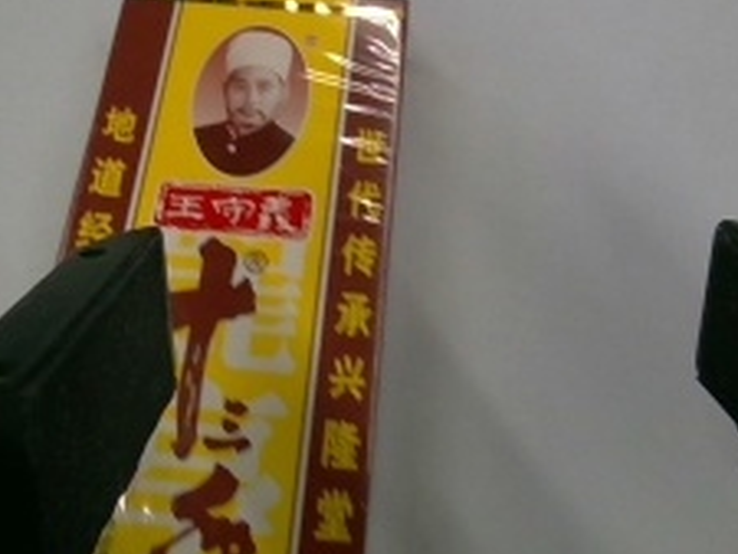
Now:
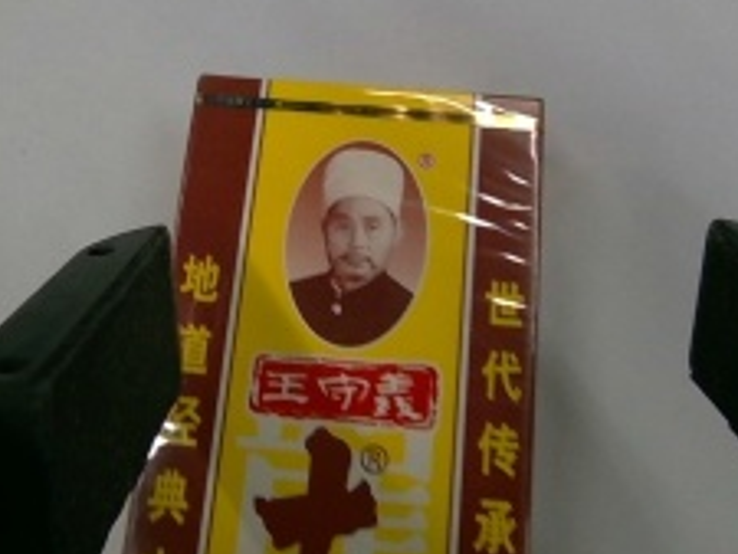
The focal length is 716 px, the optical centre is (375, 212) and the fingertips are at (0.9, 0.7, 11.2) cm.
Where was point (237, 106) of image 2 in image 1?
out of view
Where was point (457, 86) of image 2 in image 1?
out of view
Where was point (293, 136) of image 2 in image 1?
[204, 21]
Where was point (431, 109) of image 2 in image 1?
[317, 4]
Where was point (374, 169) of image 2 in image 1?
[268, 46]
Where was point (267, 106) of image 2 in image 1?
out of view
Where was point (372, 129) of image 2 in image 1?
[268, 17]
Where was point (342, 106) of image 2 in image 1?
[245, 0]
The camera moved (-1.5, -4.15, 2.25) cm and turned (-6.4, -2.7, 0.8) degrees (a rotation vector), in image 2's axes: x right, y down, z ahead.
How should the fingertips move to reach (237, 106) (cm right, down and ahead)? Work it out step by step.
Match in image 1: out of view, so can't triangulate
Estimated depth ≈ 11.9 cm
Right of the camera = (x − centre x) × depth ÷ focal length = (237 − 375) × 11.9 ÷ 716 = -2.3 cm
Down from the camera = (y − centre y) × depth ÷ focal length = (106 − 212) × 11.9 ÷ 716 = -1.8 cm
Offset = (right, down, depth) − fingertips = (-2.3, -1.8, 11.9) − (0.9, 0.7, 11.2) = (-3.2, -2.5, 0.7) cm
Between the fingers? no
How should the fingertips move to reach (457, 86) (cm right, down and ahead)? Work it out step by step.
Match in image 1: out of view, so can't triangulate
Estimated depth ≈ 14.5 cm
Right of the camera = (x − centre x) × depth ÷ focal length = (457 − 375) × 14.5 ÷ 716 = 1.7 cm
Down from the camera = (y − centre y) × depth ÷ focal length = (86 − 212) × 14.5 ÷ 716 = -2.6 cm
Offset = (right, down, depth) − fingertips = (1.7, -2.6, 14.5) − (0.9, 0.7, 11.2) = (0.8, -3.3, 3.3) cm
Between the fingers? no
